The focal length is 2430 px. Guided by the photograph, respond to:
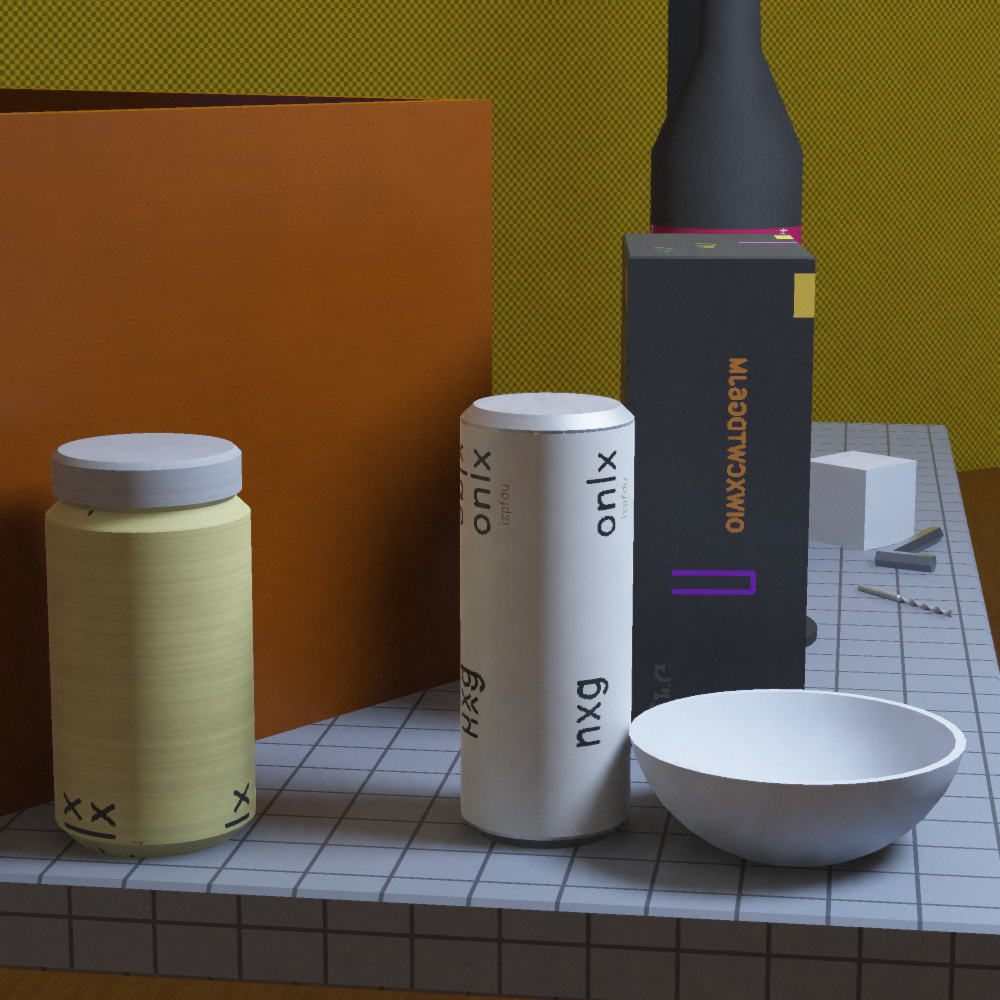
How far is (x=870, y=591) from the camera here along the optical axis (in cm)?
107.5

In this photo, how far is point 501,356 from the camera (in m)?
4.556

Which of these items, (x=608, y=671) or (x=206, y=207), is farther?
(x=206, y=207)

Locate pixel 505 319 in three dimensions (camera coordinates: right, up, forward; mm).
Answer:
(10, 338, 4547)

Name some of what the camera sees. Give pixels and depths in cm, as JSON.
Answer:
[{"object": "jar", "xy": [150, 643], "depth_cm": 71.5}, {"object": "box", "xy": [718, 460], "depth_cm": 82.7}]

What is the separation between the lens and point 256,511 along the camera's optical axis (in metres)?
0.841

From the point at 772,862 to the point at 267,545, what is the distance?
0.224m

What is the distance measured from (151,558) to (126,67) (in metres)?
3.460

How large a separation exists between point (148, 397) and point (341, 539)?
109mm

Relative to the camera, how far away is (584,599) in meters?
0.725

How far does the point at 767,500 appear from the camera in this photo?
2.720 ft

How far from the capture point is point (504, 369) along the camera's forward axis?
456.4cm

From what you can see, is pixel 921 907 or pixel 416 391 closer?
pixel 921 907

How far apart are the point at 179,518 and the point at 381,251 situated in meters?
0.191

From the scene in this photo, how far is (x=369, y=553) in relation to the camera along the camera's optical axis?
0.887 meters

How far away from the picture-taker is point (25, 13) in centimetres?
393.9

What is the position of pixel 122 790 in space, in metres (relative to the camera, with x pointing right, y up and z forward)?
(-0.112, -0.087, 0.724)
